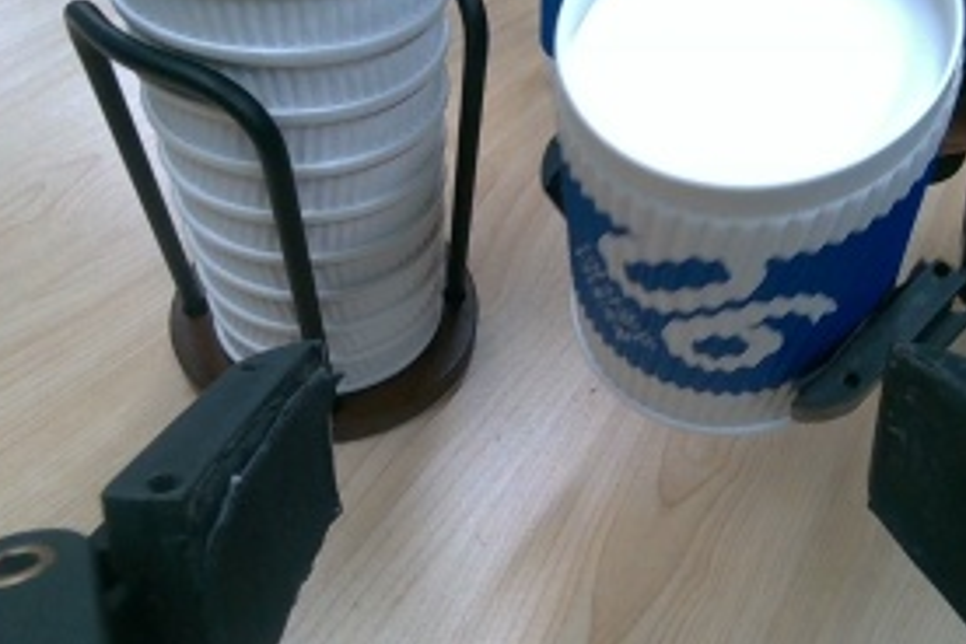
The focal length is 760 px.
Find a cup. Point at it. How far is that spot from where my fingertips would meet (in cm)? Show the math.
Where the fingertips would meet: at (587, 393), depth ≈ 11.4 cm
Cup: at (761, 40), depth ≈ 11.4 cm
Ahead = object depth − fingertip depth = 11.4 − 11.4 = 0.0 cm
Right of the fingertips ≈ 2.6 cm
Down from the fingertips ≈ -5.3 cm
Total distance = √(ahead² + right² + down²) = √(0.0² + 2.6² + (-5.3)²) = 5.9 cm
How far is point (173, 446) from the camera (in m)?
0.073
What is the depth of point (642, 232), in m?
0.119
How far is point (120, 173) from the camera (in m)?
0.321
